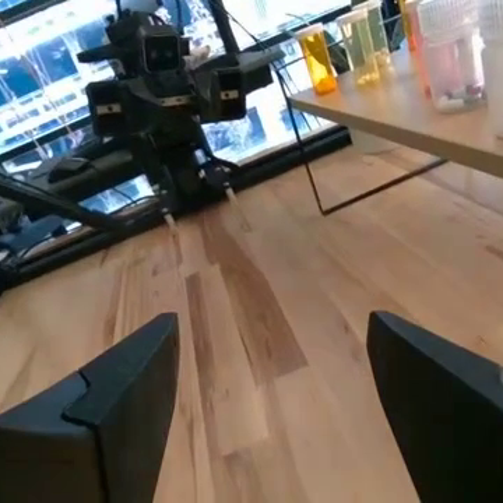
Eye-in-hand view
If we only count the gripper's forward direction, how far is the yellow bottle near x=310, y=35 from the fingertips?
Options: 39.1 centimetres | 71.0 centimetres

39.1 centimetres

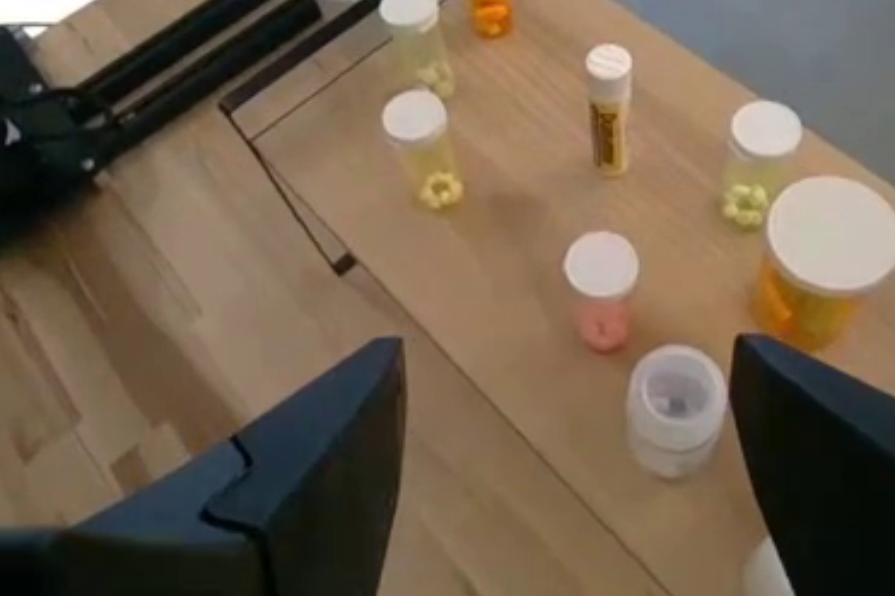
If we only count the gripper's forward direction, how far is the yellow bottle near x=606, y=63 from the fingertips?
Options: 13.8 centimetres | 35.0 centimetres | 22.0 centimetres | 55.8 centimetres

22.0 centimetres

